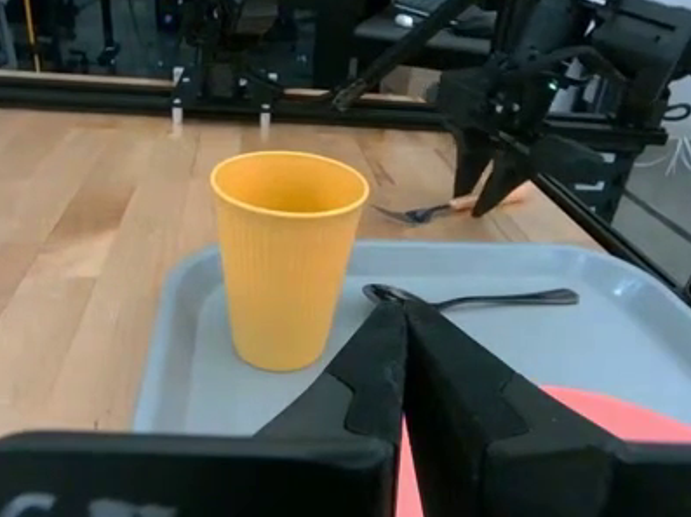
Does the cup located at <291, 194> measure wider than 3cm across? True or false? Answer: true
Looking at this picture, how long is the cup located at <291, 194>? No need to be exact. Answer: My estimate is 12cm.
